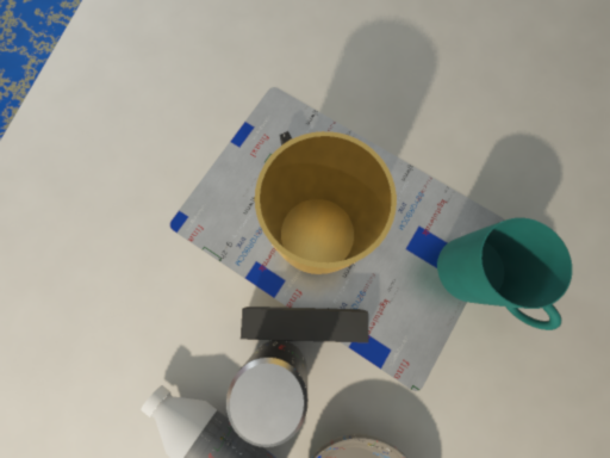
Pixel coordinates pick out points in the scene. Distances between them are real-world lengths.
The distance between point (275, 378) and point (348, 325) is 0.111 m.
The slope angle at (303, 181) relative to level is 88°.
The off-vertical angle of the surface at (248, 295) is 90°.
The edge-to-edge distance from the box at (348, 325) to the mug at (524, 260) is 0.109 m.
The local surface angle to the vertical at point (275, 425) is 90°.
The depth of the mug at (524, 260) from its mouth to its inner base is 0.100 m.
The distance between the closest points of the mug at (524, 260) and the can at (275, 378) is 0.200 m.
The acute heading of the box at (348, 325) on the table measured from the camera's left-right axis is 1°.
